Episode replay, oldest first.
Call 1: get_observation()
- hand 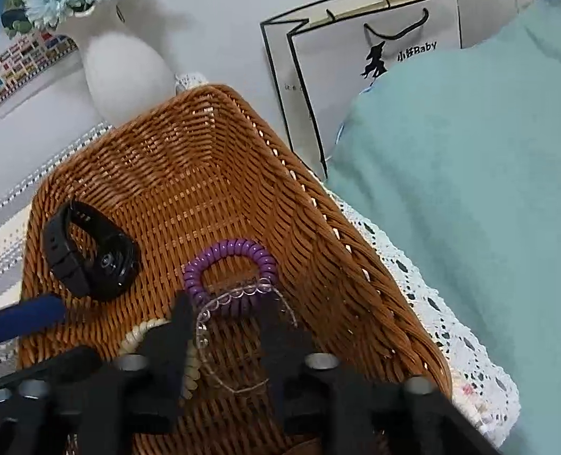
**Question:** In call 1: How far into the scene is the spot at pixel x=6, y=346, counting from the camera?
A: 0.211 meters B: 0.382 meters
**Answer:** A

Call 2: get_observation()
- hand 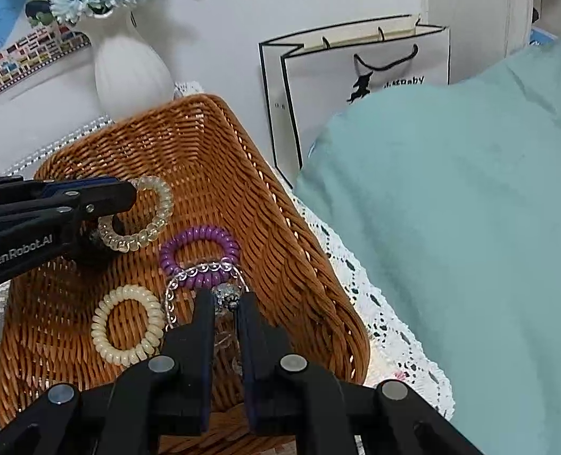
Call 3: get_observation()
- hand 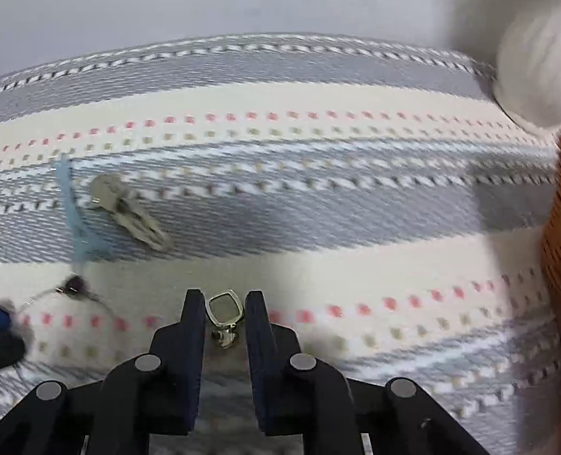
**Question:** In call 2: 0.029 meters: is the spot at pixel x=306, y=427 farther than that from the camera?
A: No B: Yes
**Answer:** B

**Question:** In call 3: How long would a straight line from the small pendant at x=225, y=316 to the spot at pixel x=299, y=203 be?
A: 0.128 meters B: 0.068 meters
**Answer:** B

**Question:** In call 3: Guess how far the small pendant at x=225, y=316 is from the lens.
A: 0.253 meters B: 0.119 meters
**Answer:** B

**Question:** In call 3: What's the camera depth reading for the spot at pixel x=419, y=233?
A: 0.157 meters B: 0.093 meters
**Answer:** A

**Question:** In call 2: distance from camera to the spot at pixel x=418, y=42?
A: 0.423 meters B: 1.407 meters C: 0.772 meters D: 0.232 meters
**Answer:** A

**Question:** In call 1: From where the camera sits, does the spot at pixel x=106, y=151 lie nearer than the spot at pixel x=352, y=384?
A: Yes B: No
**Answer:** B

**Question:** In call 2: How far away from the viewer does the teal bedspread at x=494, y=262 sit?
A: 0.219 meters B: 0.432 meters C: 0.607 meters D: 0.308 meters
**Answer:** A

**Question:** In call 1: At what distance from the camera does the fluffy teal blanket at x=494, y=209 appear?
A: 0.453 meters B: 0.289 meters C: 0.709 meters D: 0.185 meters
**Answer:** D

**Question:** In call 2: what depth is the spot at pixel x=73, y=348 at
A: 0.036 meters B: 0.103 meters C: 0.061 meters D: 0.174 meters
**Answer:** D

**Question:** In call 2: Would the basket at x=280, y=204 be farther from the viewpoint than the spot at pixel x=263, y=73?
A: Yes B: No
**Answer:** B

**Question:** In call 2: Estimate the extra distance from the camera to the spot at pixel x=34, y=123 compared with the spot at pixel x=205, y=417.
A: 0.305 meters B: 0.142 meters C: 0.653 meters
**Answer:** A

